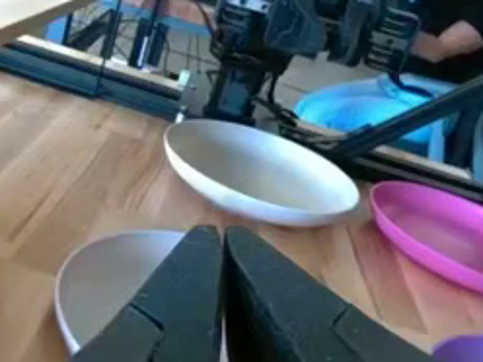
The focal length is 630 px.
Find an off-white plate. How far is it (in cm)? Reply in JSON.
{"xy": [250, 170], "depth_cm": 66.4}
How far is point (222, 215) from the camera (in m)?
0.57
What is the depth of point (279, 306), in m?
0.07
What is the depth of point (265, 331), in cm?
7.6
